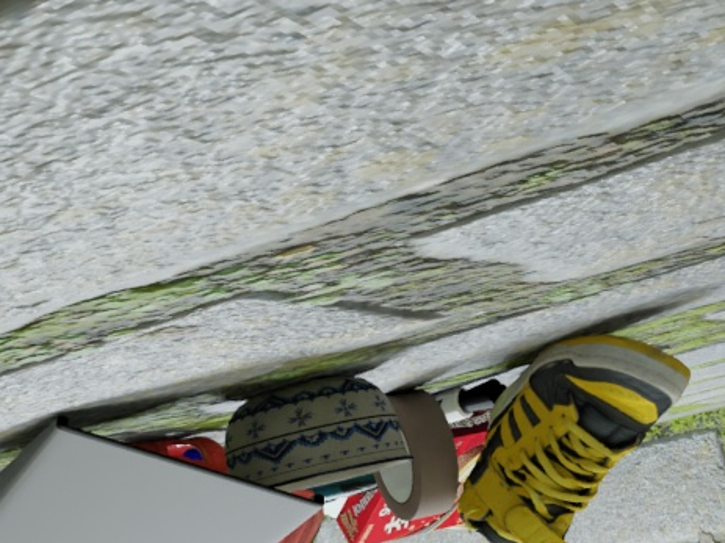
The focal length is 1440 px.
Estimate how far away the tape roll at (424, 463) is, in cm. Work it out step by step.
Edge pixels: (417, 390), (417, 518)
Actual size ~ 9.4 cm
Size in pixels = 518 - 390 = 128 px
Distance from the camera = focal length * actual size / size in pixels = 1440 * 9.4 / 128 = 105.8 cm
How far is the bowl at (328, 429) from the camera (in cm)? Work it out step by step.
Edge pixels: (227, 462), (400, 420)
Actual size ~ 10.8 cm
Size in pixels = sqrt((400 - 227)**2 + (462 - 420)**2) = 178 px
Distance from the camera = focal length * actual size / size in pixels = 1440 * 10.8 / 178 = 87.4 cm
